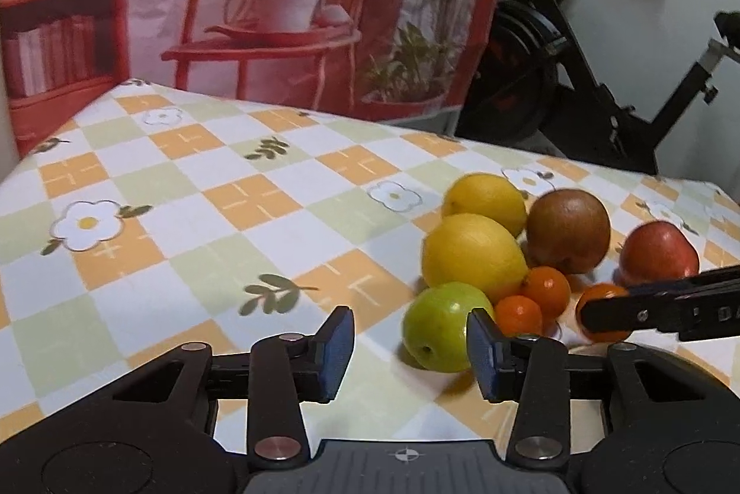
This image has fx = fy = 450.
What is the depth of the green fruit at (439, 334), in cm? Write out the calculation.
Physical span ≈ 4.8 cm
Opposite edges: (424, 368), (463, 283)
Apparent span = √((463 - 424)² + (368 - 283)²) = 94 px
Distance from the camera = focal length · physical span / apparent span = 450 · 4.8 / 94 = 23.0 cm
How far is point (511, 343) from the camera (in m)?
0.112
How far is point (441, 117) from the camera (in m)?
1.358
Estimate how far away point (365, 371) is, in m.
0.220
